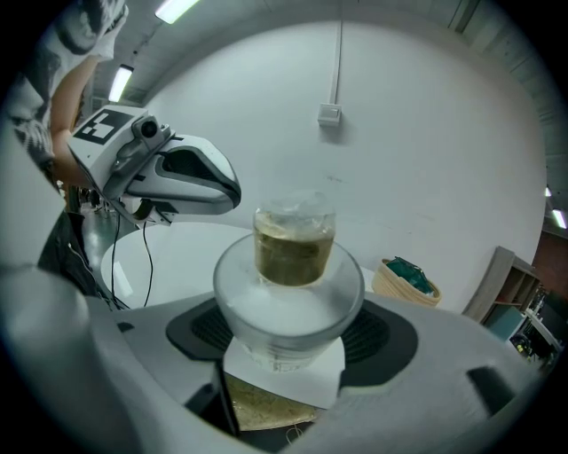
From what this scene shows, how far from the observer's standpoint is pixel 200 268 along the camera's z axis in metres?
0.337

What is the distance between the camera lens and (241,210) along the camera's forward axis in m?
0.722

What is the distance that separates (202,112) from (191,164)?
1.101 meters

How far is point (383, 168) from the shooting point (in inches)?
17.52

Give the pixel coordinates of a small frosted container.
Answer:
(290, 301)

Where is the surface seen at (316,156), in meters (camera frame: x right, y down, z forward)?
(0.136, -0.297, 0.531)

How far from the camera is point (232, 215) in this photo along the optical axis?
0.756 meters

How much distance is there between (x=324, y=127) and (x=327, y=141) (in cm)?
7.0

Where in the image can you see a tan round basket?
(406,280)

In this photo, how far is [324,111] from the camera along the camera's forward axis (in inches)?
17.19

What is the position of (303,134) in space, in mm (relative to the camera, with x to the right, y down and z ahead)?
(82, -409, 529)

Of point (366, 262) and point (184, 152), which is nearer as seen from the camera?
point (184, 152)

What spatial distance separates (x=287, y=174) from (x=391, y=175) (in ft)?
1.482

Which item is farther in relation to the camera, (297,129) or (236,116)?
(236,116)

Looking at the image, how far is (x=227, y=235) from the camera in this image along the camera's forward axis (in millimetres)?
586

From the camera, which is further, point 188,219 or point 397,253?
point 188,219

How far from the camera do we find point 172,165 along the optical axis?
0.370 feet

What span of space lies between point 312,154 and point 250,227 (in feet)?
1.574

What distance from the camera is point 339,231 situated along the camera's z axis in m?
0.555
